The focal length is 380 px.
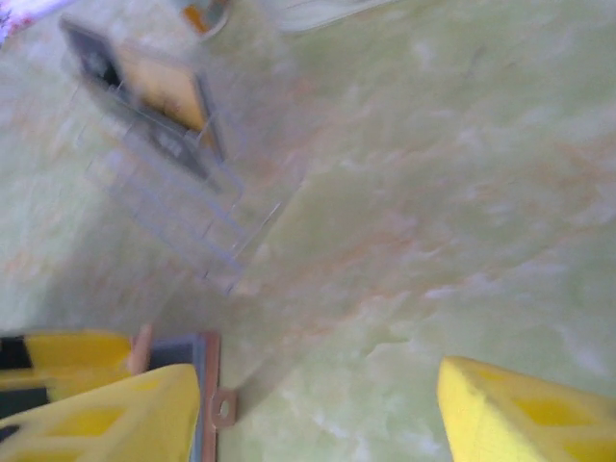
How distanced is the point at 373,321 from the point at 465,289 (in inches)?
2.20

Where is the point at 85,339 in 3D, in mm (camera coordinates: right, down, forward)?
(-152, 73, 250)

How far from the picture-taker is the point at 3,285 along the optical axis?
413mm

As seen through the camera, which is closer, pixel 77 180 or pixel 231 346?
pixel 231 346

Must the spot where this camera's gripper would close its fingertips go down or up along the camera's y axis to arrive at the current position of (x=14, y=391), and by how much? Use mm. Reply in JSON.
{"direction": "down", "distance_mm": 23}

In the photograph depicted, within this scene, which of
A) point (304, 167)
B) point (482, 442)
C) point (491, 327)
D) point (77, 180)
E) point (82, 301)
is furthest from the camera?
point (77, 180)

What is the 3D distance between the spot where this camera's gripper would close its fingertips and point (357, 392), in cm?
13.9

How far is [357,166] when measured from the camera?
0.868ft

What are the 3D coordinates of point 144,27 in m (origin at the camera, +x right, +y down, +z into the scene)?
(-0.204, -0.250, 0.455)

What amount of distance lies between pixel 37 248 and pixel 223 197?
0.252 meters

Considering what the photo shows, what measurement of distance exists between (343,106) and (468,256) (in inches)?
5.80

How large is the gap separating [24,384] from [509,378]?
0.166 metres

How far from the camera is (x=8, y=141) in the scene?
0.520 m

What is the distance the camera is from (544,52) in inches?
9.15

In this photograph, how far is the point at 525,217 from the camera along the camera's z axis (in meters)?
0.208

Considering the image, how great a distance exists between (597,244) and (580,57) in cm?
11.7

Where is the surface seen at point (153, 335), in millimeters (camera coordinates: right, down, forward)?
(-124, 82, 295)

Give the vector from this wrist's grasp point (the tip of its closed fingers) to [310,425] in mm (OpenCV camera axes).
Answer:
(-2, 80, 130)

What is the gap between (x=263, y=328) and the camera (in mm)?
256

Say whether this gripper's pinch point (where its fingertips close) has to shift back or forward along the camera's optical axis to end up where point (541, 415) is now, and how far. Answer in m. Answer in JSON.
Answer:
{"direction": "back", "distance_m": 0.022}

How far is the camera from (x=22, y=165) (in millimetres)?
481

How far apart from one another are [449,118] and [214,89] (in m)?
0.226

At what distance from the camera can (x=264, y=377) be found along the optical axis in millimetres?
245

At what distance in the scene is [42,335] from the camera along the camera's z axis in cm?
24.4

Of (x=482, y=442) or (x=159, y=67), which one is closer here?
(x=482, y=442)

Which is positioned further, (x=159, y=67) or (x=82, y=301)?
(x=82, y=301)

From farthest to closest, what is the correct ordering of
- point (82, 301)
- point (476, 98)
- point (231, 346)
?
point (82, 301), point (231, 346), point (476, 98)
